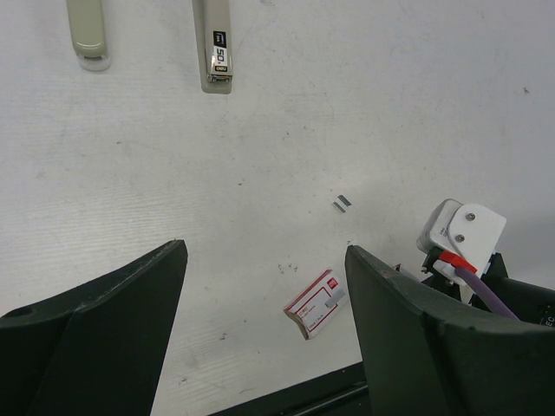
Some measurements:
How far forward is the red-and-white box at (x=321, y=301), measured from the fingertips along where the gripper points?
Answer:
Approximately 2.9 inches.
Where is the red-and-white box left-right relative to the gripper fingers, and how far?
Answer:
2.0 inches to the right, roughly.
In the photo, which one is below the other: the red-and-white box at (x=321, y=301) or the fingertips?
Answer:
In the photo, the red-and-white box at (x=321, y=301) is below the fingertips.
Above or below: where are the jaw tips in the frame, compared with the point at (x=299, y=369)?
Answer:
The jaw tips appear above the point at (x=299, y=369) in the frame.
